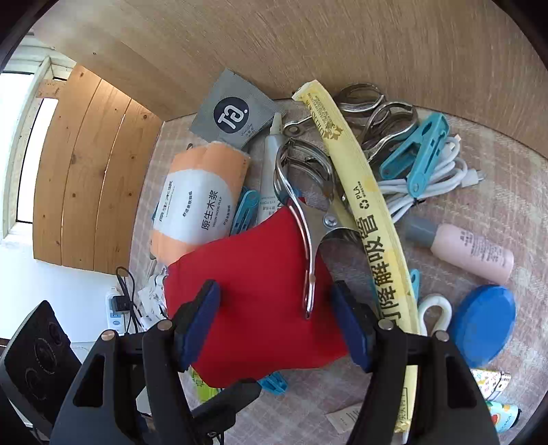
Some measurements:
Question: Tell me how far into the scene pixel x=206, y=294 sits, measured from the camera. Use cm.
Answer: 9.7 cm

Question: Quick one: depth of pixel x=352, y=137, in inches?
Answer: 4.3 in

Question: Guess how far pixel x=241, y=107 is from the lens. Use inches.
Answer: 6.8 in

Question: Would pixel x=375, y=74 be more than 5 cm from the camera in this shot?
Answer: yes

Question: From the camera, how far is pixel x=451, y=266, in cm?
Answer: 8.9 cm

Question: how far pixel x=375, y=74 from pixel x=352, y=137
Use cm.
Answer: 5.1 cm

